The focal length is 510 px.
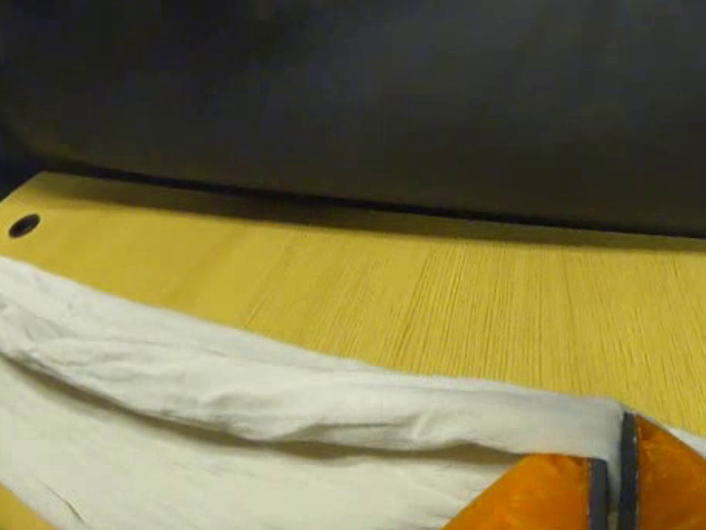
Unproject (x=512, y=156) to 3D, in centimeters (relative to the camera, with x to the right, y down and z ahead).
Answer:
(12.6, -10.0, 37.5)

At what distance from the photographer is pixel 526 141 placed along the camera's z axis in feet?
1.19

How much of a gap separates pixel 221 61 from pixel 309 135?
0.11m

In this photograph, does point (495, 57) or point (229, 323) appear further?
point (229, 323)

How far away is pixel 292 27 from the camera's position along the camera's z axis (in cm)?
35.1

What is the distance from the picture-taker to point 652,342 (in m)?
0.33

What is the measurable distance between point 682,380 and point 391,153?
0.31 metres

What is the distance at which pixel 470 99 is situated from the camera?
35.0 cm

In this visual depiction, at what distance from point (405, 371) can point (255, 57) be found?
0.30 meters

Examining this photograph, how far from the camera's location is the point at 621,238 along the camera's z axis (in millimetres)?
437

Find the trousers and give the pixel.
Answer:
[235, 438]

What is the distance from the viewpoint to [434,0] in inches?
12.10

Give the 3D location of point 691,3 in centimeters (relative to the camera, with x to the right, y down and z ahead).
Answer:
(21.7, -21.6, 24.2)

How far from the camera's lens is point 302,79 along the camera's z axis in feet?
1.25

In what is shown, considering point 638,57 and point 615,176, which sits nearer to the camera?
point 638,57

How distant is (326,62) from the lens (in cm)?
36.5

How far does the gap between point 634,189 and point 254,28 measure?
0.36 m

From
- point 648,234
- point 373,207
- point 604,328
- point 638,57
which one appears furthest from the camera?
point 373,207
